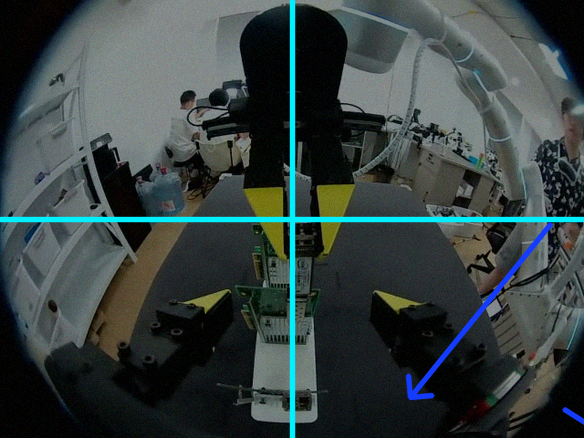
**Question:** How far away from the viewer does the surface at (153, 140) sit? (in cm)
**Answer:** 168.4 centimeters.

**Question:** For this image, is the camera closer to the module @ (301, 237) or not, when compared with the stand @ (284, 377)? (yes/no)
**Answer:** Yes.

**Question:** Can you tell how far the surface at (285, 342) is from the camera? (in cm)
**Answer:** 21.5 centimeters.

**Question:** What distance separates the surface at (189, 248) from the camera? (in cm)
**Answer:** 35.5 centimeters.

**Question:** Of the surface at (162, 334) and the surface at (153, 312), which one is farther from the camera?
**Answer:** The surface at (153, 312).

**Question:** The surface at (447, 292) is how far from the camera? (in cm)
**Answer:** 29.1 centimeters.

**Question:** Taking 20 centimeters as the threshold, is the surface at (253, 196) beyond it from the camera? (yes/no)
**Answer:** No.

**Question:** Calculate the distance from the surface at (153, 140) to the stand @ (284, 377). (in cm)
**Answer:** 263.9 centimeters.

